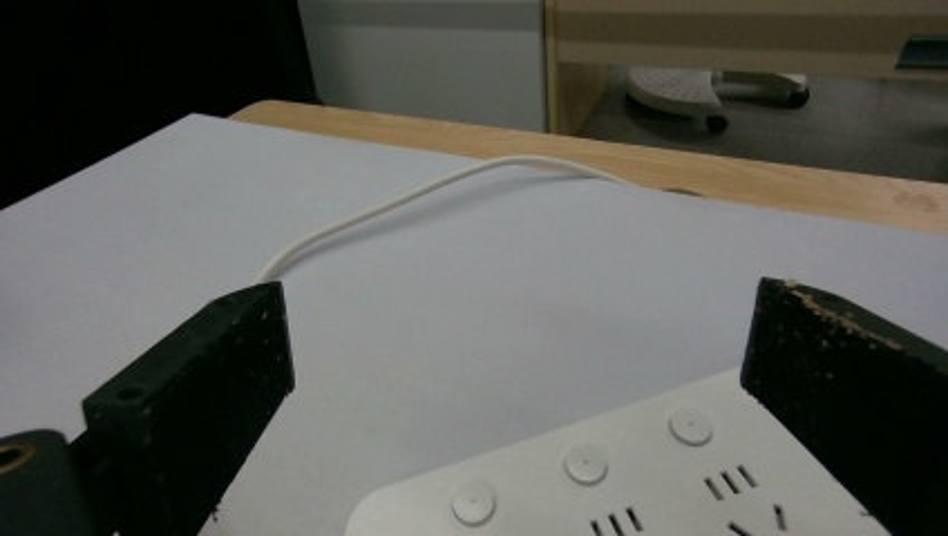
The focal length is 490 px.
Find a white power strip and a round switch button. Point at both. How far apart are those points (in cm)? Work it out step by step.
White power strip: at (683, 463), depth ≈ 16.9 cm
Round switch button: at (586, 463), depth ≈ 17.3 cm
Gap in the image plane ≈ 3.3 cm
Depth gap = 17.3 − 16.9 = 0.4 cm
Distance = √(gap in the image plane² + depth gap²) = √(3.3² + 0.4²) = 3.3 cm
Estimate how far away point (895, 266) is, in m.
0.268
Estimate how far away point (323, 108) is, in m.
0.599
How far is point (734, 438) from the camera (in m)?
0.174
